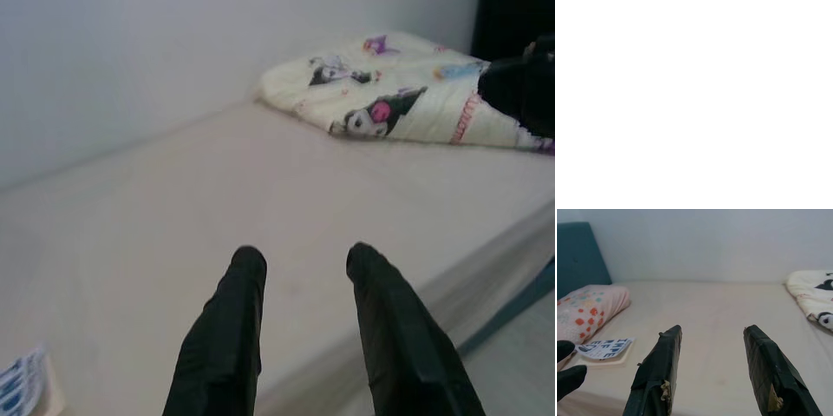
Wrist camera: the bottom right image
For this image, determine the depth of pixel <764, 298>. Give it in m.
roughly 0.887 metres

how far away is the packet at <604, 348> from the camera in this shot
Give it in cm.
roughly 69.0 centimetres

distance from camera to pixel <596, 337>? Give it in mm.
roughly 773 millimetres

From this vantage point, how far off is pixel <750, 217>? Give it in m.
roughly 0.893 metres

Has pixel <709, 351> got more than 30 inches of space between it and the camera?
no

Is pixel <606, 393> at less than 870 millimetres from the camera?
yes

